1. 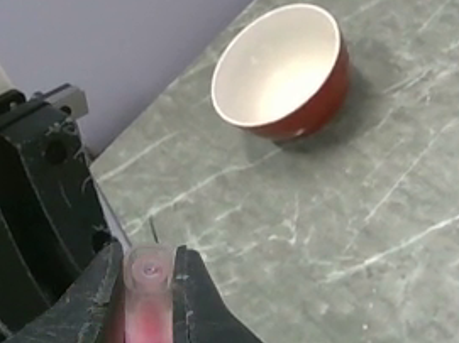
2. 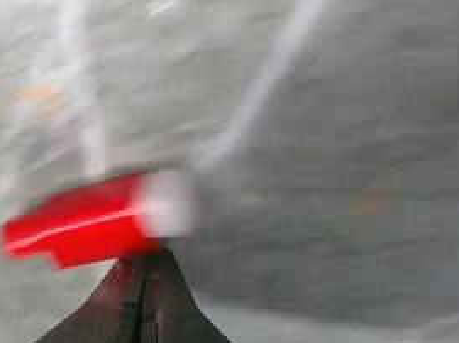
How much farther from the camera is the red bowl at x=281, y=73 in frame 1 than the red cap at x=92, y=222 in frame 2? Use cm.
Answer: 43.6cm
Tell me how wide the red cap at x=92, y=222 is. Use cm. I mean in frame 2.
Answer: 1.6cm
